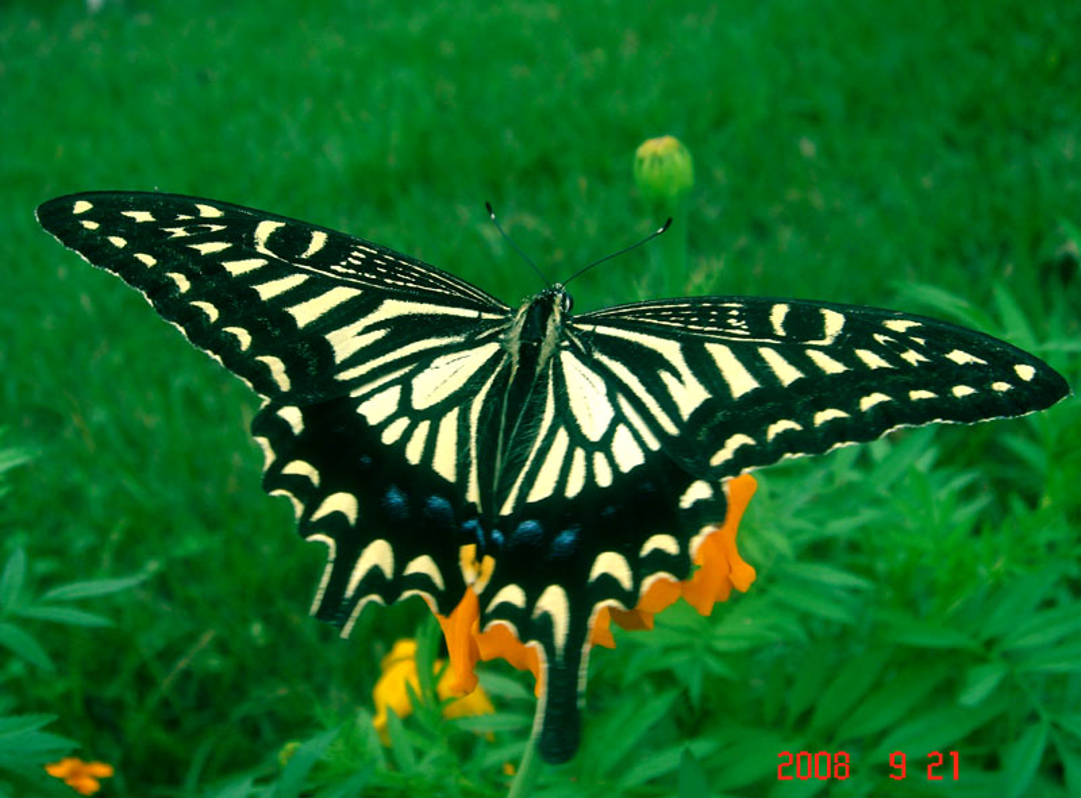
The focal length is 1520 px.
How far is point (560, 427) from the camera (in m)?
0.15
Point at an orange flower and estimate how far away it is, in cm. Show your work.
Location: (641, 617)
Opposite edges: (451, 652), (738, 552)
Span in the image = sqrt((738 - 451)^2 + (652 - 552)^2) = 304 px
Real span ≈ 2.7 cm
Distance = focal length * real span / span in the image = 1520 * 2.7 / 304 = 13.5 cm
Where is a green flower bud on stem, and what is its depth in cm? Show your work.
Location: (666, 201)
Opposite edges: (661, 137), (674, 295)
Span in the image = sqrt((674 - 661)^2 + (295 - 137)^2) = 159 px
Real span ≈ 1.9 cm
Distance = focal length * real span / span in the image = 1520 * 1.9 / 159 = 18.2 cm
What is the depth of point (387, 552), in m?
0.14
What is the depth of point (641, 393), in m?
0.14
